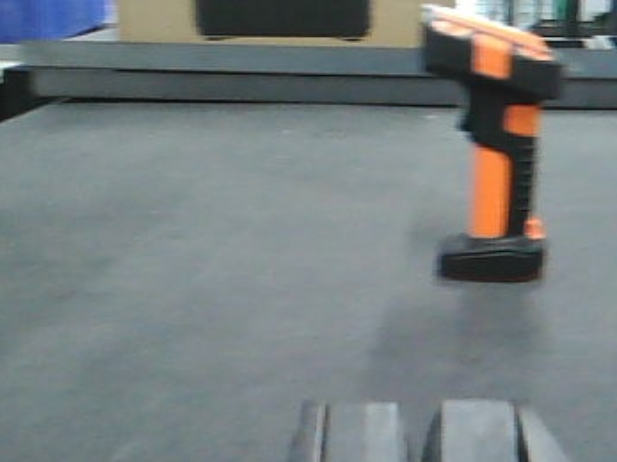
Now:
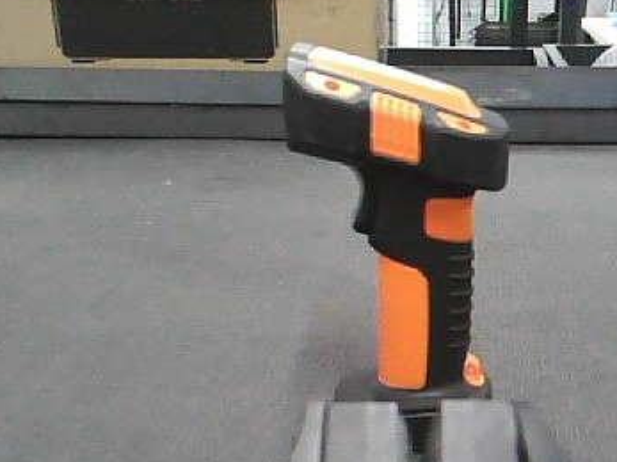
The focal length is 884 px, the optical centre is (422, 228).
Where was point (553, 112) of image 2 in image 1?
[605, 85]
